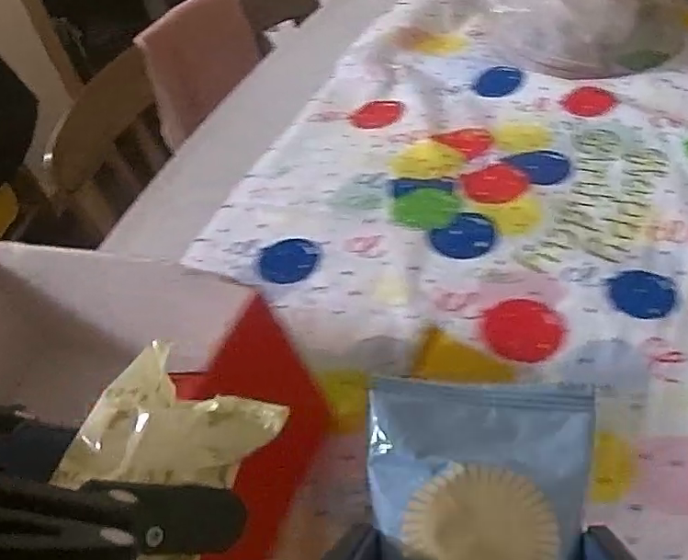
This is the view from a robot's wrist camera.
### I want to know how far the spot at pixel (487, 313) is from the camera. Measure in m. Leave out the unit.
0.396

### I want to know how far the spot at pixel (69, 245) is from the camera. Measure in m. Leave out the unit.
2.047

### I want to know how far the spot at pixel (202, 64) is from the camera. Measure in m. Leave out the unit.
0.876

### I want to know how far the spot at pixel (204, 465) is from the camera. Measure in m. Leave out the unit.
0.179

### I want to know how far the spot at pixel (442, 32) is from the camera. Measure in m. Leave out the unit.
0.659

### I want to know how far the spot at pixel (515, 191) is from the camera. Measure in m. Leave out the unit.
0.461

